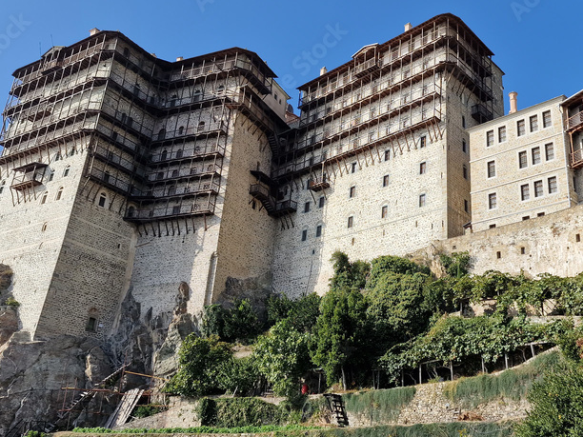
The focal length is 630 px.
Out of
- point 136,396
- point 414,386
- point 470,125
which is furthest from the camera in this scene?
point 470,125

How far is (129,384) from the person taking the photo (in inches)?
1430

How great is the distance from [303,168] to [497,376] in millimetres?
29041

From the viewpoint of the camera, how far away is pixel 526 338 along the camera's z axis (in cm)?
1961

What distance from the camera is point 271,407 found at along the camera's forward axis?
25977 mm

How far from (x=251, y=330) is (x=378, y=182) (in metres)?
12.6

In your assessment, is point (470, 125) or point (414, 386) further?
point (470, 125)

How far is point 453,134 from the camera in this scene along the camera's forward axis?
39146 mm

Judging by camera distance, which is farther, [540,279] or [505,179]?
[505,179]

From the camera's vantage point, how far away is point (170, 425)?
2960 cm

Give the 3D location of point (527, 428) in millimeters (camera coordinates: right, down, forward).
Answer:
(4370, 3907, 11415)

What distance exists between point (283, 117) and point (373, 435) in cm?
3990

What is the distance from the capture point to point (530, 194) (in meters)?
34.1

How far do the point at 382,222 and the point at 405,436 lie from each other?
23345 mm

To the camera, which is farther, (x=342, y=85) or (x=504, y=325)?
(x=342, y=85)

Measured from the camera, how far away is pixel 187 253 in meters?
42.2

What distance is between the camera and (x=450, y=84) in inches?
1583

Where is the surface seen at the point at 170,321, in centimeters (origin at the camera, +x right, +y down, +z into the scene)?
(-731, 629, 3953)

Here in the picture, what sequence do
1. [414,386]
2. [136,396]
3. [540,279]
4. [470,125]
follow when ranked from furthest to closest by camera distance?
1. [470,125]
2. [136,396]
3. [540,279]
4. [414,386]

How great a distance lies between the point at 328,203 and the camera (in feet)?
142

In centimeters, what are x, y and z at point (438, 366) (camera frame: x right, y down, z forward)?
(526, 527, 2225)

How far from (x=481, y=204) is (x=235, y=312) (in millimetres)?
15795

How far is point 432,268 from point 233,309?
12.3 metres
